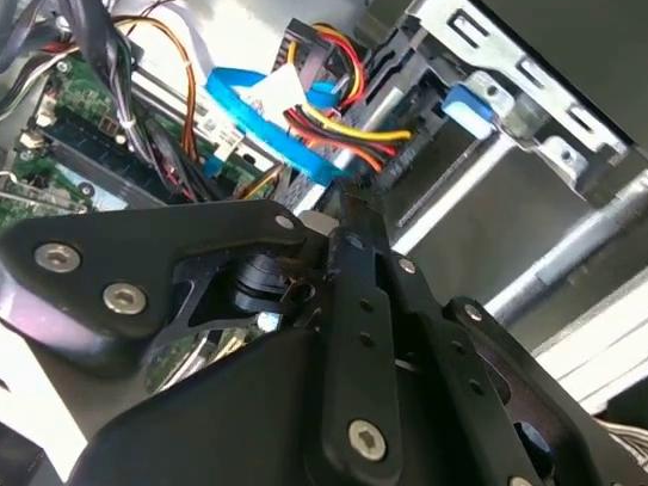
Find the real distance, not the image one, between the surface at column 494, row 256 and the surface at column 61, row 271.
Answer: The distance of the surface at column 494, row 256 from the surface at column 61, row 271 is about 20.3 centimeters.
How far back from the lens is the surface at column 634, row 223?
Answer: Looking through the camera, the surface at column 634, row 223 is about 15.7 centimeters away.
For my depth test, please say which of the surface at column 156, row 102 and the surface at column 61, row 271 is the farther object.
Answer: Looking at the surface at column 156, row 102 and the surface at column 61, row 271, the one further back is the surface at column 156, row 102.
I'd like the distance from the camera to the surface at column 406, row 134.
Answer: The surface at column 406, row 134 lies at roughly 15.6 centimeters from the camera.
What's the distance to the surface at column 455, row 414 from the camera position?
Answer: Seen from the camera, the surface at column 455, row 414 lies at a depth of 7.7 centimeters.
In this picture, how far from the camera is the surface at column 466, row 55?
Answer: As far as I can tell, the surface at column 466, row 55 is 13.3 centimeters from the camera.
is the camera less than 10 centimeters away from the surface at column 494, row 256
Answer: no
